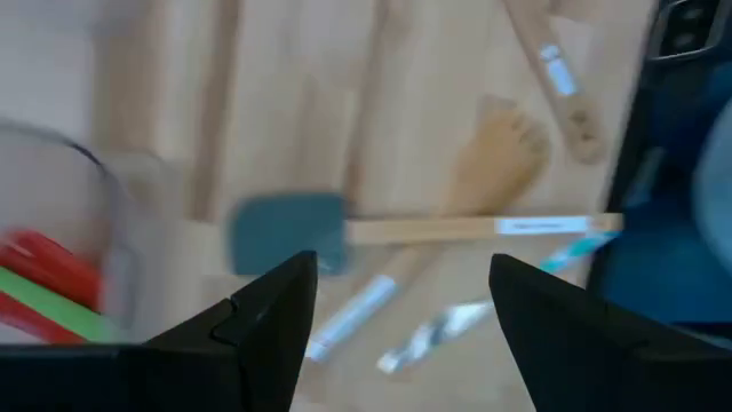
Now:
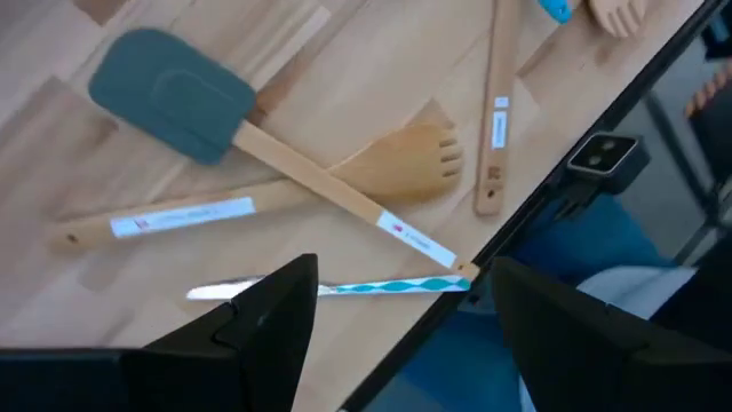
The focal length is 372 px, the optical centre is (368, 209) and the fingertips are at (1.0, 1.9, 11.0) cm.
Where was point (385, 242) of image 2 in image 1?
[516, 241]
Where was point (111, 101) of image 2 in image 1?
[253, 269]
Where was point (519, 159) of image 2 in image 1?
[597, 86]
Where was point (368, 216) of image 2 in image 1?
[490, 232]
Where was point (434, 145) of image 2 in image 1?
[508, 133]
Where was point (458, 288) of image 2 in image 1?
[607, 238]
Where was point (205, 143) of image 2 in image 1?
[328, 258]
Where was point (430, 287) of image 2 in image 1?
[580, 252]
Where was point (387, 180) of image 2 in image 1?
[486, 189]
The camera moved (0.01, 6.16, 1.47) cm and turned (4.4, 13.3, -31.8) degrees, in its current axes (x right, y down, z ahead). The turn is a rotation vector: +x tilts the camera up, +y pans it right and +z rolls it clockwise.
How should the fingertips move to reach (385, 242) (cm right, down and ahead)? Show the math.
In image 1: (516, 241)
Lens distortion: small
With the camera's turn undone = (516, 241) rotated by (-4.4, -13.3, 31.8) degrees = (384, 314)
Disparity in y = 314 - 242 = 72 px
Pixels from centre = 314 - 209 = 105 px
Depth = (focal length · move down - pixels from centre · move ahead) / disparity = (372 · 6.16 - 105 · 1.47) / 72 = (2291.52 - 154.35) / 72 = 2137.17 / 72 = 29.7 cm
Right of the camera = (x - centre x) · depth / focal length = (385 - 368) · 29.7 / 372 = 1.4 cm
Down from the camera = (y - centre y) · depth / focal length = (242 - 209) · 29.7 / 372 = 2.6 cm
Offset = (right, down, depth) - fingertips = (1.4, 2.6, 29.7) - (1.0, 1.9, 11.0) = (0.4, 0.7, 18.7) cm
Between the fingers? no
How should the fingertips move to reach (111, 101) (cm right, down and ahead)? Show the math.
In image 1: (253, 269)
Lens distortion: small
With the camera's turn undone = (253, 269) rotated by (-4.4, -13.3, 31.8) degrees = (127, 202)
Disparity in y = 202 - 101 = 101 px
Pixels from centre = 202 - 209 = -7 px
Depth = (focal length · move down - pixels from centre · move ahead) / disparity = (372 · 6.16 - (-7) · 1.47) / 101 = (2291.52 - (-10.29)) / 101 = 2301.81 / 101 = 22.8 cm
Right of the camera ≈ -16.0 cm
Down from the camera ≈ -6.7 cm
Offset = (right, down, depth) - fingertips = (-16.0, -6.7, 22.8) - (1.0, 1.9, 11.0) = (-17.0, -8.6, 11.8) cm
Between the fingers? no
